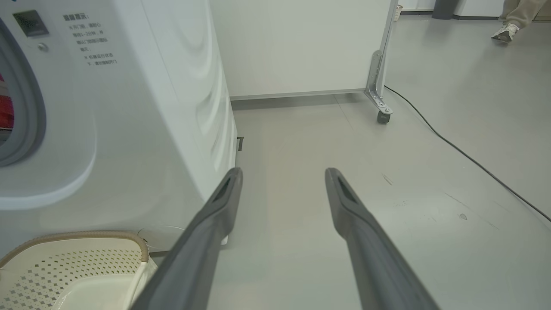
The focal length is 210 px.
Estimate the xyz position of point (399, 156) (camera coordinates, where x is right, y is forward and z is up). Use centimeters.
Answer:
(40.3, 66.6, 5.0)

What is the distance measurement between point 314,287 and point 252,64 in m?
0.726

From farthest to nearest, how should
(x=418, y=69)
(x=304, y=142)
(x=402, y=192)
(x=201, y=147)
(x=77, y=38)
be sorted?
1. (x=418, y=69)
2. (x=304, y=142)
3. (x=402, y=192)
4. (x=201, y=147)
5. (x=77, y=38)

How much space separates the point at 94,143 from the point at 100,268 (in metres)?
0.310

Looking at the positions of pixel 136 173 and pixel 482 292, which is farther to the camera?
pixel 482 292

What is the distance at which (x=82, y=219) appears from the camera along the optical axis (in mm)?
346

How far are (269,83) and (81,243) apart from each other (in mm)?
723

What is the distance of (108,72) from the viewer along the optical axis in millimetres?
203

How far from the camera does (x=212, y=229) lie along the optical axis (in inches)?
3.06

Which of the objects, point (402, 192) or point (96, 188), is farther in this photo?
point (402, 192)

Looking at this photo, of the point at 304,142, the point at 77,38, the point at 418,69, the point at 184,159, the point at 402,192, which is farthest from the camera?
the point at 418,69

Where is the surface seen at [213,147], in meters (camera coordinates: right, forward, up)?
(-0.127, 0.443, 0.053)

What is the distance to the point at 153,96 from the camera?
226 millimetres

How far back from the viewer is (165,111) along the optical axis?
0.242 metres

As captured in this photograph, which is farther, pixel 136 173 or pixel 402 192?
pixel 402 192

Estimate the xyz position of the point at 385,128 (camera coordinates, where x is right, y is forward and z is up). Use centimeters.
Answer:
(42.1, 78.2, 16.5)

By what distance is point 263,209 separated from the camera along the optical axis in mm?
555

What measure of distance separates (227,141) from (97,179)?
34.7cm

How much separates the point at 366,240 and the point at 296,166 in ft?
1.950

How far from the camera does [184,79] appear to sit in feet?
1.030

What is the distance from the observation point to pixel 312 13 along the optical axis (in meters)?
0.665

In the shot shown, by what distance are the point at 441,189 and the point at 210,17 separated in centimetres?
77.9

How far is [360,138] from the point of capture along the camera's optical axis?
2.451 feet
